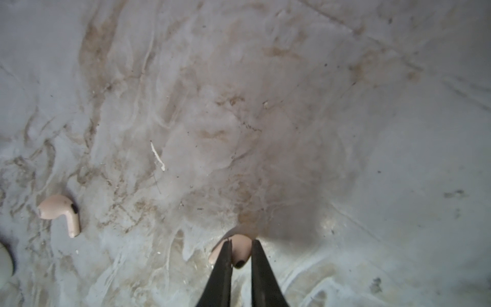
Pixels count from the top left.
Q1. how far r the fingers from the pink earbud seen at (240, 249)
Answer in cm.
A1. 0.5 centimeters

